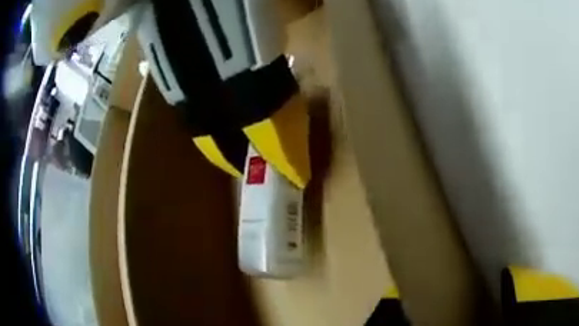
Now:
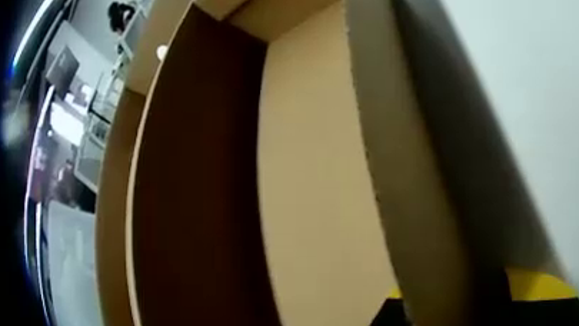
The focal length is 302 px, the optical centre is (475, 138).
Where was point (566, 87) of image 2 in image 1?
out of view
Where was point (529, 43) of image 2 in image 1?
out of view
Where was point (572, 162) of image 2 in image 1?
out of view
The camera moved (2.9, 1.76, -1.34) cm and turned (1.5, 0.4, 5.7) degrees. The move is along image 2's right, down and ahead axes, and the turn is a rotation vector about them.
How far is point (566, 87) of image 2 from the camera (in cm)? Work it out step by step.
Match in image 1: out of view, so can't triangulate
Depth by eye: about 15.2 cm
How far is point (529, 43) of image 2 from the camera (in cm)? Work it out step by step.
Match in image 1: out of view, so can't triangulate
Depth by eye: about 16.7 cm
